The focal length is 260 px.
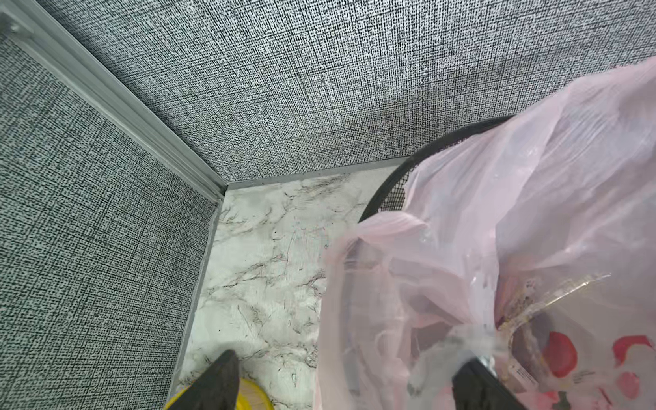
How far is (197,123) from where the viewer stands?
50.9 centimetres

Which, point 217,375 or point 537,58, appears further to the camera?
point 537,58

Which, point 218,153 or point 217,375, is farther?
point 218,153

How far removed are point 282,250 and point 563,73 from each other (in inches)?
20.23

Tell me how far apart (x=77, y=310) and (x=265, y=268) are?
266 millimetres

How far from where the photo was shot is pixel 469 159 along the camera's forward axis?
15.0 cm

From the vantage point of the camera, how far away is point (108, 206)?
17.25 inches

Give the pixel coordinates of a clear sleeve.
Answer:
(556, 293)

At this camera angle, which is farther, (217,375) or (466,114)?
(466,114)

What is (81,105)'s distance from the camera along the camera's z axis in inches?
16.62

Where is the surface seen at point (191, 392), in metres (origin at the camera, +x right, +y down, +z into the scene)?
(-0.039, 0.051, 0.077)

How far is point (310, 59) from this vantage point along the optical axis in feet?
1.294

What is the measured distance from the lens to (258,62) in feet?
1.325

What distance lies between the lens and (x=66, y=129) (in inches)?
15.91

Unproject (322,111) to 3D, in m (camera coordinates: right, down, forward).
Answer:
(-0.008, -0.152, 0.467)

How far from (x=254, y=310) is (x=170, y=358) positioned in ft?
0.662

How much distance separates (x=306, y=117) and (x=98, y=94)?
31.7 centimetres

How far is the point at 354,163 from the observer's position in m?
0.544
